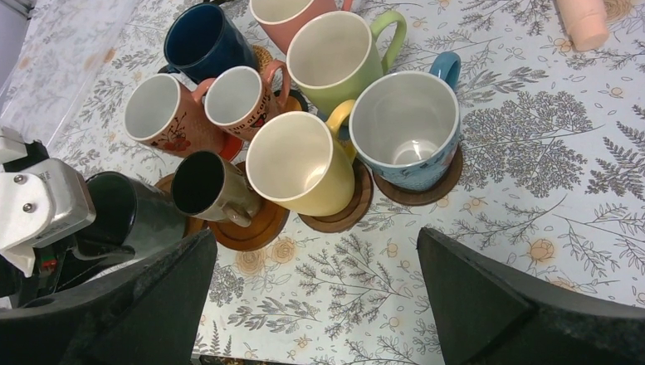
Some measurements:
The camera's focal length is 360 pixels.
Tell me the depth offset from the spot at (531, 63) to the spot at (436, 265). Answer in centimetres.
about -23.5 centimeters
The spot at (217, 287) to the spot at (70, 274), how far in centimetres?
about 15.2 centimeters
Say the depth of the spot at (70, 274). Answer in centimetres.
about 29.9 centimeters
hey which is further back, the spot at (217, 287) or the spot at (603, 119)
the spot at (217, 287)
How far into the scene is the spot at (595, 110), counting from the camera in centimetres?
about 32.8 centimeters
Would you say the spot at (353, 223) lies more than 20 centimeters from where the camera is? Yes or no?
yes
